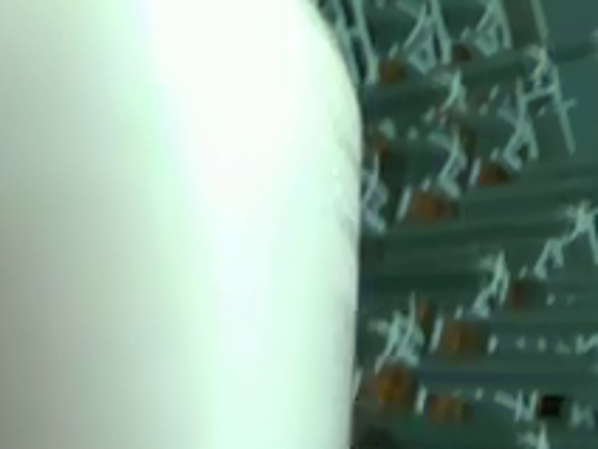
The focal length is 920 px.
Question: Point (571,266) is how far from the camera? Reply in plain English.
Answer: Looks like 42.3cm.

Question: i need the depth for point (399,40)
Reply in plain English.
Answer: Its depth is about 34.3cm.

Question: closer one? point (574,32) / point (379,80)
Reply in plain English.
Answer: Point (379,80), I think.

Question: How far is it from point (565,159) over to point (517,131)? Reply in plain English.
Answer: It comes to 4.1cm.

Question: Tell me the distance between point (399,40) and point (574,32). Reply in plain English.
Answer: Just about 10.2cm.

Question: What distance is point (565,159) from the camera at? Reply in plain English.
Answer: It's roughly 40.5cm from the lens.

Question: depth of point (517,131)
Reply in plain English.
Answer: About 37.7cm.

